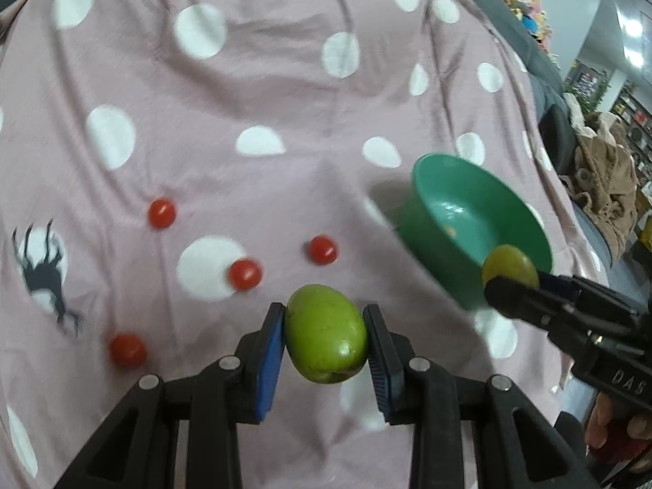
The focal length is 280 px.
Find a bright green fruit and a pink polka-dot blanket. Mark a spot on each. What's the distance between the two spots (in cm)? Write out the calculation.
Bright green fruit: pixel (326, 332), depth ≈ 9.4 cm
Pink polka-dot blanket: pixel (248, 87), depth ≈ 29.5 cm
Offset in the image plane ≈ 24.6 cm
Depth offset = 29.5 − 9.4 = 20.1 cm
Straight-line distance = √(offset in the image plane² + depth offset²) = √(24.6² + 20.1²) = 31.8 cm
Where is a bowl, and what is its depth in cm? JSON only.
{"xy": [458, 213], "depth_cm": 36.9}
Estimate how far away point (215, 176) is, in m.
0.279
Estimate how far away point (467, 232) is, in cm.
35.4
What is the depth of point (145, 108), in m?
0.235
